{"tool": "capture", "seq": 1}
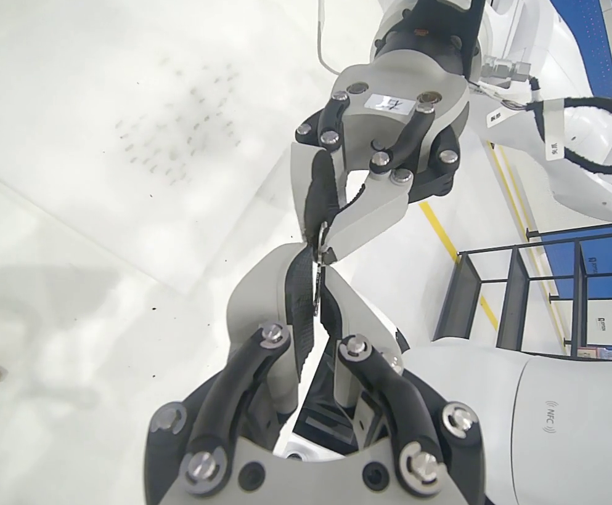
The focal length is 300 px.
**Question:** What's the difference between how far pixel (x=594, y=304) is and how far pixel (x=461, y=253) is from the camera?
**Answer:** 2.52 m

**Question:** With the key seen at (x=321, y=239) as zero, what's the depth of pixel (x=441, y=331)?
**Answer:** 1.89 m

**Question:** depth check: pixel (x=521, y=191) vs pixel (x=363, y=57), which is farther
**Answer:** pixel (x=521, y=191)

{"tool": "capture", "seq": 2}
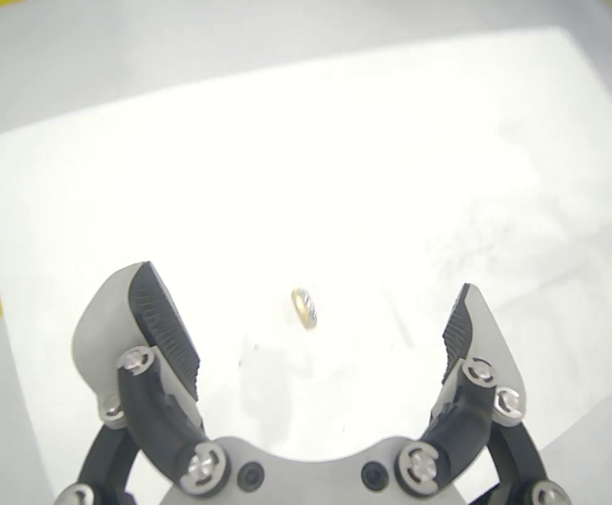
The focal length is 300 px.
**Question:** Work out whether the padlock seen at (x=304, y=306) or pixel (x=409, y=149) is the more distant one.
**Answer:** pixel (x=409, y=149)

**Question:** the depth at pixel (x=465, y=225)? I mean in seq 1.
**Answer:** 2.63 m

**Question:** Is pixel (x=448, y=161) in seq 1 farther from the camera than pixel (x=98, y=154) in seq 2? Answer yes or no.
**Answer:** no

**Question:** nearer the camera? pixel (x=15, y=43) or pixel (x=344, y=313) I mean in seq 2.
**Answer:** pixel (x=344, y=313)

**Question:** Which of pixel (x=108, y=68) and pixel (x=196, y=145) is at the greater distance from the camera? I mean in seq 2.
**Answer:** pixel (x=108, y=68)

